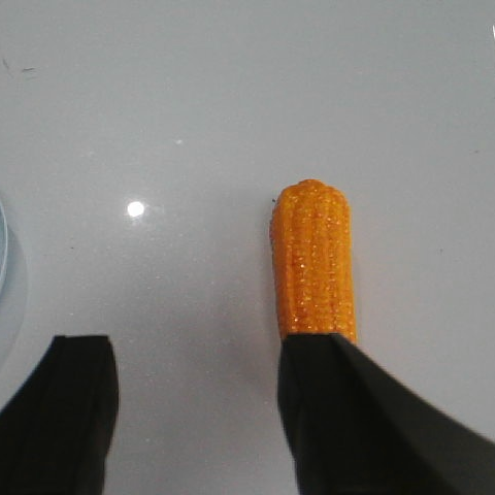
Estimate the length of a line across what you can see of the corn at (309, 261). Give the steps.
Real size ≈ 4.3 cm
Edges: (273, 264), (350, 259)
Apparent size = √((350 - 273)² + (264 - 259)²) = 77 px
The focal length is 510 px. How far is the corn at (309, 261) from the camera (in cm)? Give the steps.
Depth = focal length × real size / apparent size = 510 × 4.3 / 77 = 28.5 cm
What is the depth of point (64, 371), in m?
0.10
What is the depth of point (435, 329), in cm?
30.2
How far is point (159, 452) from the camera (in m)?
0.28
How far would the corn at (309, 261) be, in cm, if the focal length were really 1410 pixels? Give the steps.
Depth = focal length × real size / apparent size = 1410 × 4.3 / 77 = 78.7 cm
